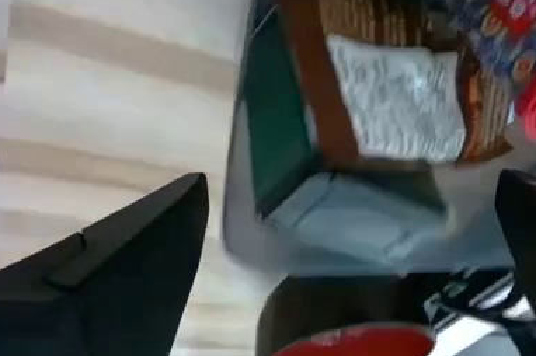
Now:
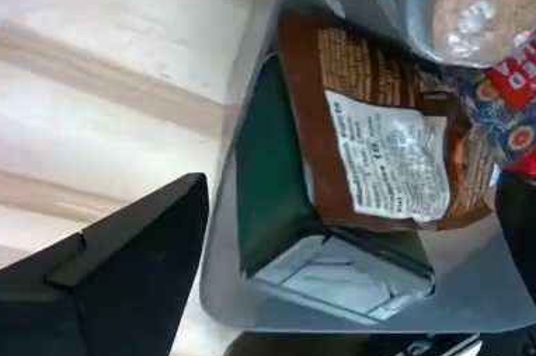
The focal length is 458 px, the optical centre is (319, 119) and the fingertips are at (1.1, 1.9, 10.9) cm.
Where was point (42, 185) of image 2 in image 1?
[80, 156]
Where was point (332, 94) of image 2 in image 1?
[334, 39]
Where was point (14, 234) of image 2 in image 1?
[61, 204]
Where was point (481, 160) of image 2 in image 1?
[497, 98]
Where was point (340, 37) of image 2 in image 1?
out of view
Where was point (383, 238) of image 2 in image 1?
[392, 179]
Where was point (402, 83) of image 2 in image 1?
[407, 22]
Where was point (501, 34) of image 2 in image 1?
out of view
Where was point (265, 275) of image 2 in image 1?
[280, 216]
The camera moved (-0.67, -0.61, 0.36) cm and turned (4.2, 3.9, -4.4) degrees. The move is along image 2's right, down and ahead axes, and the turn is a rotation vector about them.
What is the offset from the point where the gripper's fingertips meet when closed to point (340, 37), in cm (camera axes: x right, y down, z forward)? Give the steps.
Same point in image 1: out of view, so can't triangulate
Depth ~ 16.1 cm
Right of the camera = (x - centre x) * depth / focal length = (340 - 319) * 16.1 / 458 = 0.7 cm
Down from the camera = (y - centre y) * depth / focal length = (37 - 119) * 16.1 / 458 = -2.9 cm
From the fingertips = (right, down, depth) - fingertips = (0.7, -2.9, 16.1) - (1.1, 1.9, 10.9) = (-0.4, -4.8, 5.2) cm
Between the fingers? no
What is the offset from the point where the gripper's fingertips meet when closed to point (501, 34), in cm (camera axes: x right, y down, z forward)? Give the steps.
Same point in image 1: out of view, so can't triangulate
Depth ~ 10.8 cm
Right of the camera = (x - centre x) * depth / focal length = (501 - 319) * 10.8 / 458 = 4.3 cm
Down from the camera = (y - centre y) * depth / focal length = (34 - 119) * 10.8 / 458 = -2.0 cm
From the fingertips = (right, down, depth) - fingertips = (4.3, -2.0, 10.8) - (1.1, 1.9, 10.9) = (3.2, -3.9, -0.1) cm
Between the fingers? no
